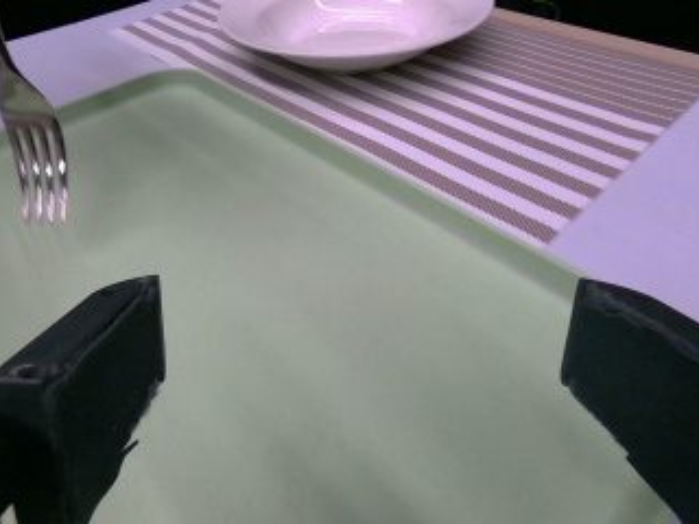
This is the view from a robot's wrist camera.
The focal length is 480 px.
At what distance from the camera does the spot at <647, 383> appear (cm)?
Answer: 7.8
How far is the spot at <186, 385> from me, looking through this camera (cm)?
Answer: 17.4
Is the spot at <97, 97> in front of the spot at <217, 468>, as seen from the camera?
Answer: no
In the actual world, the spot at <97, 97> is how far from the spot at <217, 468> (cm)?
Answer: 28.7
